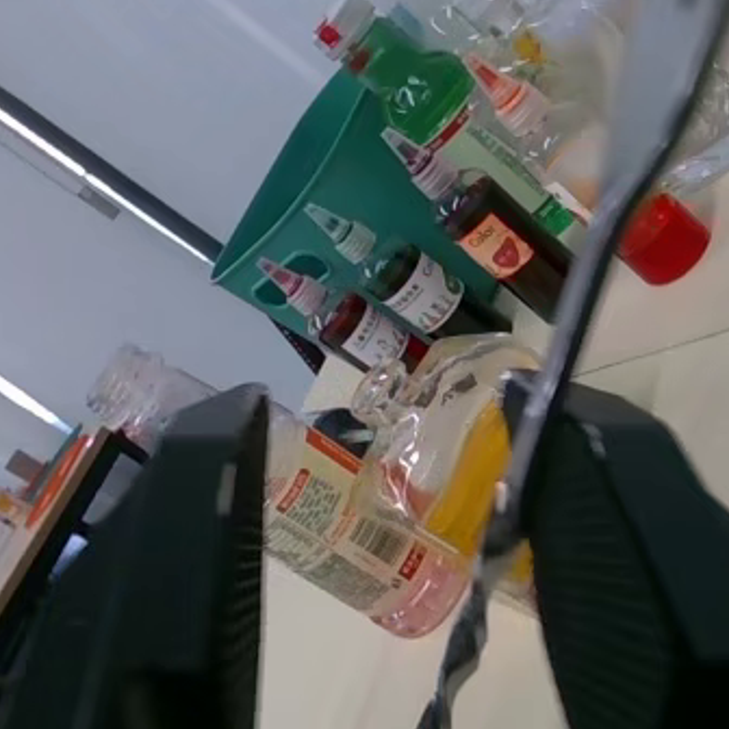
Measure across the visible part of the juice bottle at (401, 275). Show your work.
Actual span ≈ 3.7 cm
Opposite edges: (382, 302), (420, 251)
Apparent span = √((420 - 382)² + (302 - 251)²) = 64 px
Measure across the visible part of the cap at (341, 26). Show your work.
Actual span ≈ 3.9 cm
Opposite edges: (321, 47), (368, 0)
Apparent span = √((368 - 321)² + (47 - 0)²) = 66 px
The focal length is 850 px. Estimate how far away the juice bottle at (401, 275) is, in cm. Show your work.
Depth = focal length · actual span / apparent span = 850 · 3.7 / 64 = 49.1 cm
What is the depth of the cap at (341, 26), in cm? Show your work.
Depth = focal length · actual span / apparent span = 850 · 3.9 / 66 = 50.2 cm
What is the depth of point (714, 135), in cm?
42.4
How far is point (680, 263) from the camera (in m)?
0.404
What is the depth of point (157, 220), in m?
1.409
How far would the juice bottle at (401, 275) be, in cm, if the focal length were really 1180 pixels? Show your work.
Depth = focal length · actual span / apparent span = 1180 · 3.7 / 64 = 68.2 cm
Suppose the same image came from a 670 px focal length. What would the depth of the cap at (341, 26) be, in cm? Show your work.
Depth = focal length · actual span / apparent span = 670 · 3.9 / 66 = 39.6 cm
